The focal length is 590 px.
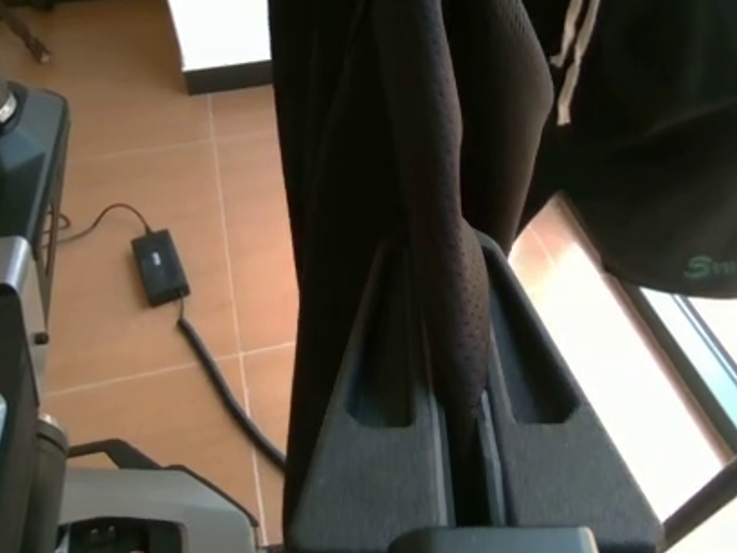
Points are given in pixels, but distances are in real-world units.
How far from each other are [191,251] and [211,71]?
788 mm

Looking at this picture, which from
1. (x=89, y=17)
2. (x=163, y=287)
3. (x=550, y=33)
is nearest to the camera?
(x=550, y=33)

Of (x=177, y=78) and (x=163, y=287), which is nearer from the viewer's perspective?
(x=163, y=287)

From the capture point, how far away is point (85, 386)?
4.269 feet

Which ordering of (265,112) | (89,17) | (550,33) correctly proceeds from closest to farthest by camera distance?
(550,33)
(265,112)
(89,17)

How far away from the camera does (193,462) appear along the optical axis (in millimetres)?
1187

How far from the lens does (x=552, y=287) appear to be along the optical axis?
1.43 meters

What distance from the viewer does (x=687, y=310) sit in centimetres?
134.1

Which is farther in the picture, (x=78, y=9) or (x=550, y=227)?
(x=78, y=9)

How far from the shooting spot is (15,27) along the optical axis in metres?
2.24

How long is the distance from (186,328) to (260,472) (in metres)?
0.41

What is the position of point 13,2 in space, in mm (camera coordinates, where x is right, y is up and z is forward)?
(-1454, 1125, 2399)

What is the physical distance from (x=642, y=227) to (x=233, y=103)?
5.415 ft

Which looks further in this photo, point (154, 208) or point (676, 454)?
point (154, 208)

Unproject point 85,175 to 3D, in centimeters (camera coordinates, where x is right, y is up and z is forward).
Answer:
(-84.0, 30.1, 174.9)

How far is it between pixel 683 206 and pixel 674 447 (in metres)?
0.79

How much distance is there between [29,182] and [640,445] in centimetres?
116.0

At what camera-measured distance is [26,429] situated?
0.42 metres

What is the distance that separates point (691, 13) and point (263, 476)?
104.7cm

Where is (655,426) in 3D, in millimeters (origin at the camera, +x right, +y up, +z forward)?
(605, -316, 1190)

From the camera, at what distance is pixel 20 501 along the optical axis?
1.317 feet

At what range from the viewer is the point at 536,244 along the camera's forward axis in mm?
1526

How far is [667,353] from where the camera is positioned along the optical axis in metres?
1.30
